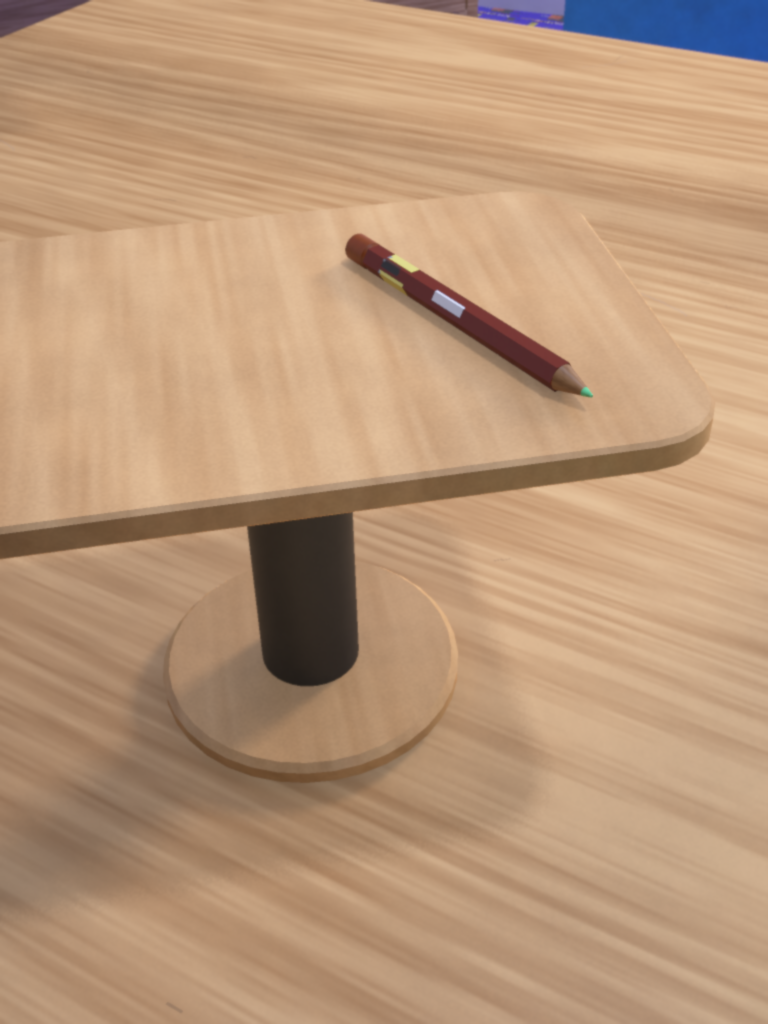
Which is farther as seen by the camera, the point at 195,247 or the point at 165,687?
the point at 165,687

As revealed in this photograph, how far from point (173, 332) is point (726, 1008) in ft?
0.662

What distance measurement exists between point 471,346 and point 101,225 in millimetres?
369

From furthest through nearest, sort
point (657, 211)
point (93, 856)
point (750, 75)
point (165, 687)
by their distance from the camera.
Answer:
point (750, 75) > point (657, 211) > point (165, 687) > point (93, 856)

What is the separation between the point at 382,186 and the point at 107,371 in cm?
38.2

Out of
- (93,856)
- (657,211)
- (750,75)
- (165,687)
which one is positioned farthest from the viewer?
(750,75)

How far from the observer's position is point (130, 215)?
59.5 cm

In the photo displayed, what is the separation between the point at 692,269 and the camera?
1.775 feet

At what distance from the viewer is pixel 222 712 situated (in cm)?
33.0

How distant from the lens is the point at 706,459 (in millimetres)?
430

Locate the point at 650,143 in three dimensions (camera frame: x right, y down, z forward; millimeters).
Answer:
(148, -204, 654)

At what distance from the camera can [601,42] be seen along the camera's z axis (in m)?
0.785

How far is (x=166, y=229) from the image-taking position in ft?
1.050

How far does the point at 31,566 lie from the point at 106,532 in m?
0.175

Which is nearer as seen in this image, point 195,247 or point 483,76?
point 195,247

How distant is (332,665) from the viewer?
334mm

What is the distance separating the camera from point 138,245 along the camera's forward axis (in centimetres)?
31.3

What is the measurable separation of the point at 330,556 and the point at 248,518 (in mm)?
78

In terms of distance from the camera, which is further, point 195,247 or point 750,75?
point 750,75

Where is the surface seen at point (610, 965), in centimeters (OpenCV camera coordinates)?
(5.3, 10.7, 27.8)

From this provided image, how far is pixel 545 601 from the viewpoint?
1.227ft

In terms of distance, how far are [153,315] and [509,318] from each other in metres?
0.085

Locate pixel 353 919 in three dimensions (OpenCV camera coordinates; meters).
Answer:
(-0.007, 0.100, 0.289)
